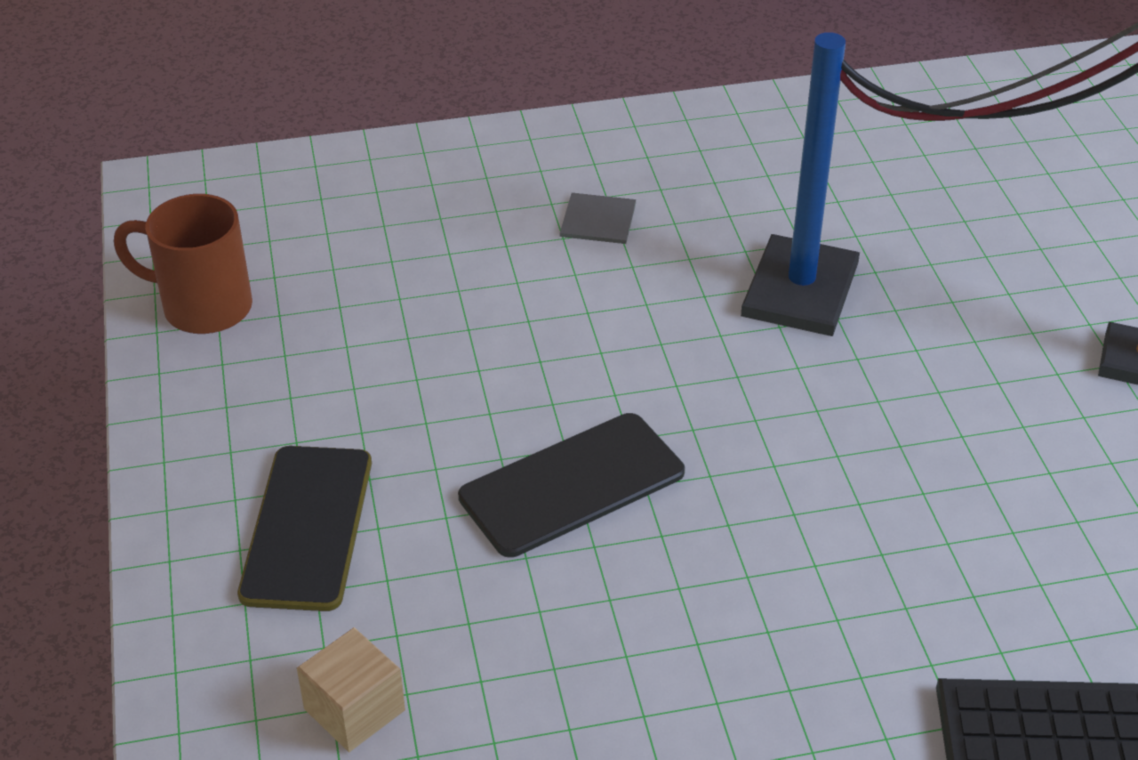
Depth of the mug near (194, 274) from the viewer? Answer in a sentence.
The estimated depth of the mug near (194, 274) from the camera is 1.30 meters.
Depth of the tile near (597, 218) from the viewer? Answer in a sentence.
The estimated depth of the tile near (597, 218) from the camera is 1.44 meters.
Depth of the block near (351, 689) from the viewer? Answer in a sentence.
The estimated depth of the block near (351, 689) from the camera is 1.04 meters.
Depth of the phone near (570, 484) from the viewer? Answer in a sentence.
The estimated depth of the phone near (570, 484) from the camera is 1.21 meters.
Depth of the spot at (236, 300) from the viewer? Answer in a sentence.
The estimated depth of the spot at (236, 300) from the camera is 1.33 meters.
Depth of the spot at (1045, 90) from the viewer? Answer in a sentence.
The estimated depth of the spot at (1045, 90) from the camera is 1.18 meters.
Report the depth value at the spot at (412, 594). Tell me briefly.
The scene depth at the spot at (412, 594) is 1.15 meters.
